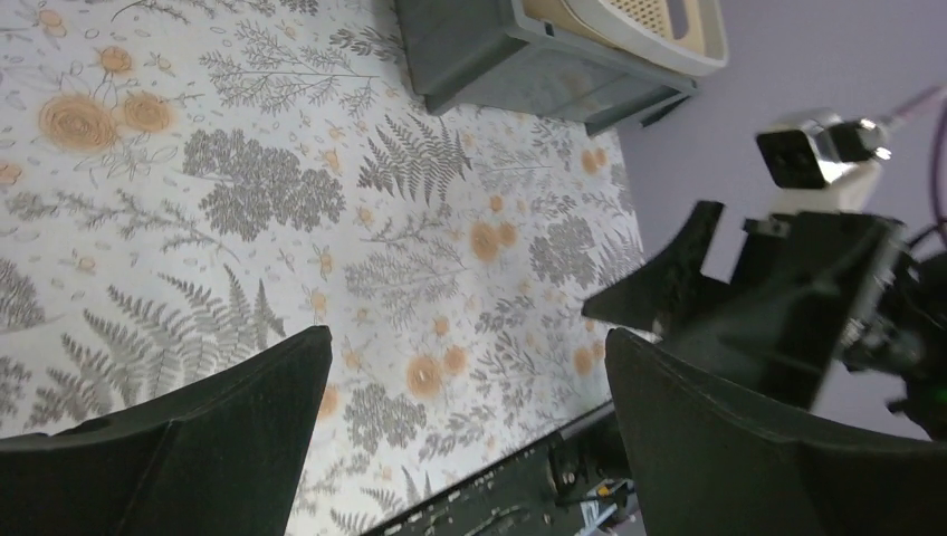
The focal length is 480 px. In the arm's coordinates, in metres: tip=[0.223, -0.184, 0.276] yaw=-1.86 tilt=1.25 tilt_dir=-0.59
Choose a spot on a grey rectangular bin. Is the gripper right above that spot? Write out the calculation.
Grey rectangular bin: pixel (491, 56)
Where the gripper would land: (222, 370)
Error right in the picture ≈ 0.161 m
Error up in the picture ≈ 0.283 m
Picture right, in the arm's axes = (cos(yaw), sin(yaw)) = (cos(-1.86), sin(-1.86)) = (-0.285, -0.958)
Picture up, in the arm's axes = (-sin(yaw), cos(yaw)) = (0.958, -0.285)
Move = error right · picture right + error up · picture up = 0.161 · (-0.285, -0.958) + 0.283 · (0.958, -0.285) = (0.225, -0.235) m
Target = tip + move = (0.223, -0.184) + (0.225, -0.235) = (0.448, -0.419) m
Length of the move = √(0.225² + (-0.235)²) = 0.325 m
Lined up (within 0.02 m)? 0.325 ≥ 0.02, so no
